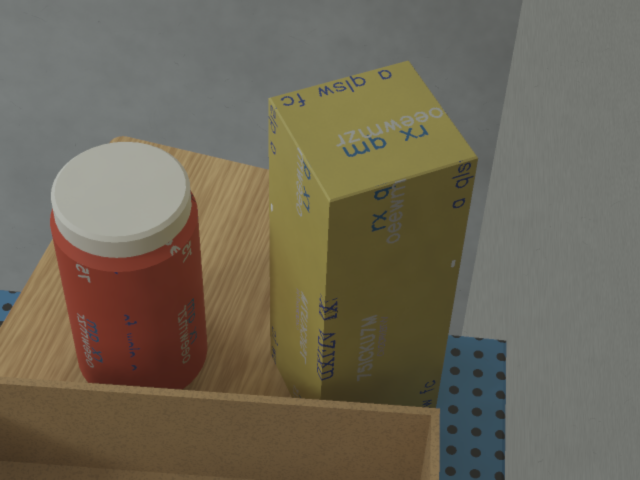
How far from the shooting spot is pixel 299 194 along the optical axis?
22.05 inches

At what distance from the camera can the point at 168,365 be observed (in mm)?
661

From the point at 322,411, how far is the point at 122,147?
163 mm

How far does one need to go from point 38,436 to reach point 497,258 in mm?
1421

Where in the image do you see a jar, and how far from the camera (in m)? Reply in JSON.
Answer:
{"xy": [131, 266], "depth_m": 0.595}

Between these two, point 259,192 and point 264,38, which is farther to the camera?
point 264,38

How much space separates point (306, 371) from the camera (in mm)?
642

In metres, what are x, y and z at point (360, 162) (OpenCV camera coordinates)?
(0.017, -0.033, 0.536)

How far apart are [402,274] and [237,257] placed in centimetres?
19.6

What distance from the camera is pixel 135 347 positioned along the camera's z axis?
2.102 feet

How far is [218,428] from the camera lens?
61.8cm

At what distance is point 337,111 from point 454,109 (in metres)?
0.484

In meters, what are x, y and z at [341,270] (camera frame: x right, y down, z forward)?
(0.010, 0.014, 0.559)

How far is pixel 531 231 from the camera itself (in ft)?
6.659

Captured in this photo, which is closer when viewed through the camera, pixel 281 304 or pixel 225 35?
pixel 281 304

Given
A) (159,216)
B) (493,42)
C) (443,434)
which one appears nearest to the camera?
(159,216)

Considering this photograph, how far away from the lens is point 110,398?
605 mm

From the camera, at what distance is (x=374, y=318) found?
1.962 feet
